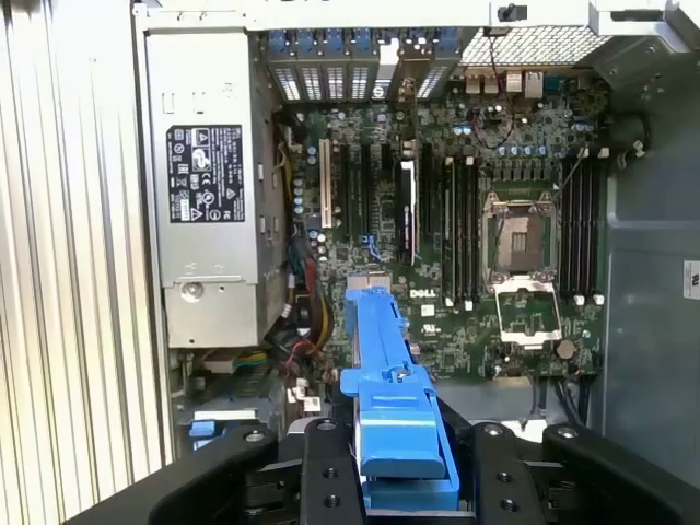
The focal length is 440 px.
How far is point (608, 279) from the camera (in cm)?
45.2
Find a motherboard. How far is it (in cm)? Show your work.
Position in the image: (494, 201)
Edge pixels: (449, 88), (455, 378)
Span in pixels = sqrt((455 - 449)^2 + (378 - 88)^2) = 290 px
True span ≈ 29.9 cm
Depth = focal length * true span / span in pixels = 440 * 29.9 / 290 = 45.4 cm
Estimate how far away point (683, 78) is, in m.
0.337
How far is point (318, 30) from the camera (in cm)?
30.7
